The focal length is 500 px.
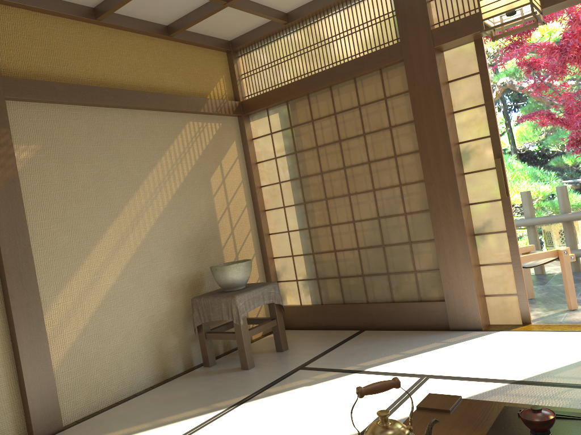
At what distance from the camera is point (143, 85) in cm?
429

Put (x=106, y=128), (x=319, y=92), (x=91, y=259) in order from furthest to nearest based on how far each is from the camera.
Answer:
(x=319, y=92) > (x=106, y=128) > (x=91, y=259)

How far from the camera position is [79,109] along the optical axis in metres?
3.79

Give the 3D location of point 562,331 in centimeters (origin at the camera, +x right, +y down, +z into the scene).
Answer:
(191, 80, 354)

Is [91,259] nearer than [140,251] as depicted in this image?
Yes

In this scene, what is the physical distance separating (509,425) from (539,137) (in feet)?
28.4

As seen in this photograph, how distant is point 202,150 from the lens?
186 inches

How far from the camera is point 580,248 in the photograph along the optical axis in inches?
353

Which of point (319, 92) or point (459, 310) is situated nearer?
point (459, 310)

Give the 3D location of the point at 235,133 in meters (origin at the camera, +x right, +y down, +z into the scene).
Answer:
(-0.56, -0.85, 5.12)

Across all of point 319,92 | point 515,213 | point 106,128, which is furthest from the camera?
point 515,213

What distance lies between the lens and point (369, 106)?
437 centimetres

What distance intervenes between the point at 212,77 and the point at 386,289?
264 centimetres

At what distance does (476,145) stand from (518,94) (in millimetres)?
6107

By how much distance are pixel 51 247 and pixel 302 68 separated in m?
2.70

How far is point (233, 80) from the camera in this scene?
5152 millimetres

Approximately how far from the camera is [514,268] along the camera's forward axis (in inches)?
153

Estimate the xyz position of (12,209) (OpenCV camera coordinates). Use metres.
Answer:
(-1.79, -0.05, 3.24)

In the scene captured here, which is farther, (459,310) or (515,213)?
(515,213)

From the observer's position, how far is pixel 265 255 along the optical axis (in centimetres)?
515

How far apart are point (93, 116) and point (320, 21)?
7.10 feet

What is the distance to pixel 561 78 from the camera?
6777 mm

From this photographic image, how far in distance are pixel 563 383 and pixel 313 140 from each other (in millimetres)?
2905
